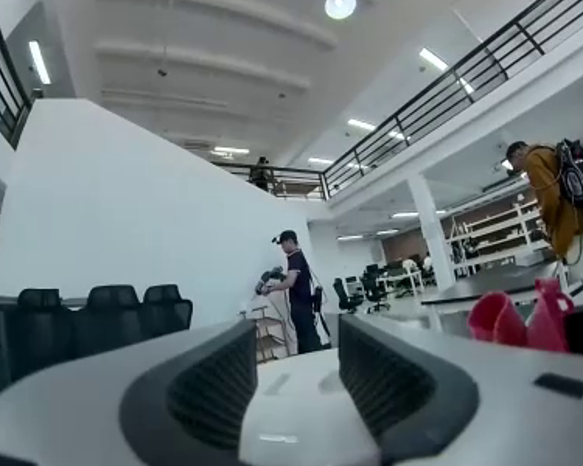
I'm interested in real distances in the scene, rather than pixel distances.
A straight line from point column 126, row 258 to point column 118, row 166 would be 1.2 meters long.
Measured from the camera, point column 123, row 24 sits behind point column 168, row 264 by 0.6 meters.
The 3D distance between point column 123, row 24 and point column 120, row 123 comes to 3.3 meters.
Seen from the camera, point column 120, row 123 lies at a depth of 2.7 meters.
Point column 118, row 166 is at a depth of 2.6 meters.
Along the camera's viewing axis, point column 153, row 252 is 2.6 meters out.
